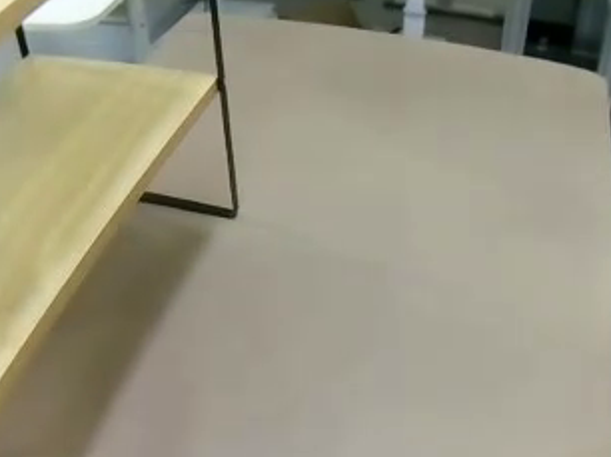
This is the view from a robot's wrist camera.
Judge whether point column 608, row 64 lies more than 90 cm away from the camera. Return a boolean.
true
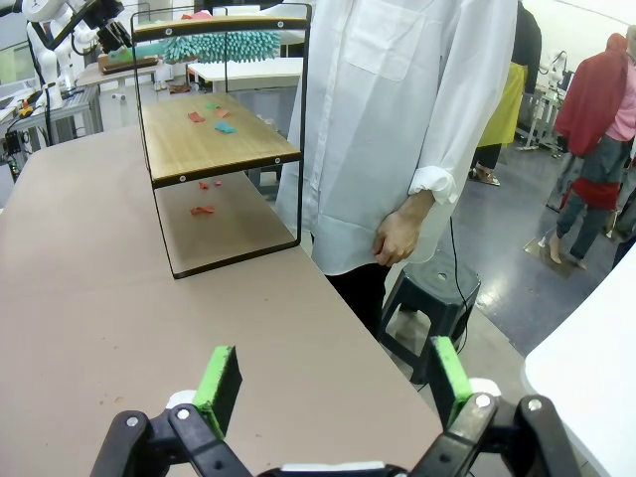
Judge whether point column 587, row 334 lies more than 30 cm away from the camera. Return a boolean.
true
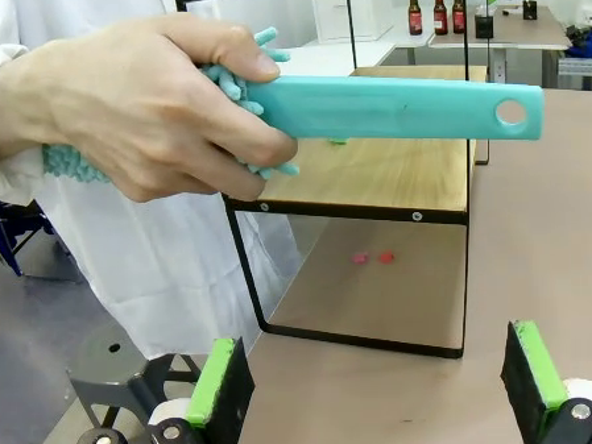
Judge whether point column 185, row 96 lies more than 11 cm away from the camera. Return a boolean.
true
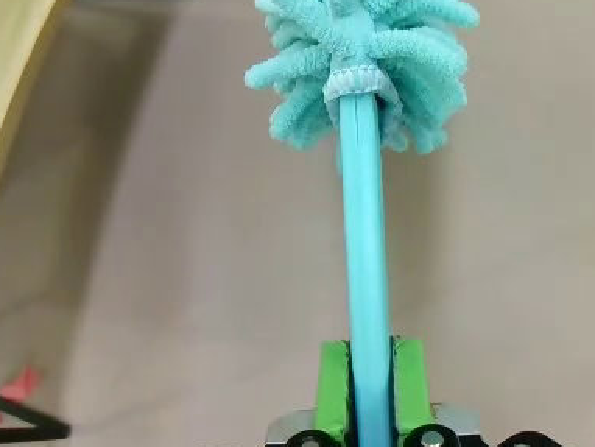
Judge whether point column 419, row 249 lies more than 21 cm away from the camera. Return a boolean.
true
